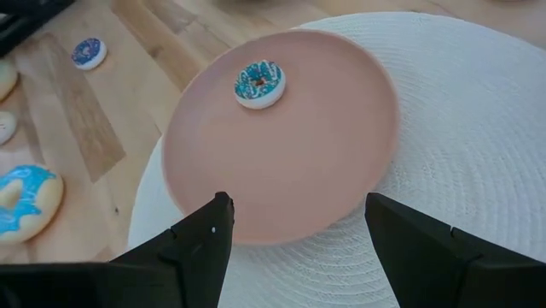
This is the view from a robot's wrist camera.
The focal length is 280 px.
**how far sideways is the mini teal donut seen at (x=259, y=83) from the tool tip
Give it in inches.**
I'd say 0.9 in left.

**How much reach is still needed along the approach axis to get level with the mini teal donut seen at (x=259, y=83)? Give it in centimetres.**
16.1 cm ahead.

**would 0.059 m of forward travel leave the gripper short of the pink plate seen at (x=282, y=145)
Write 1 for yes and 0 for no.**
1

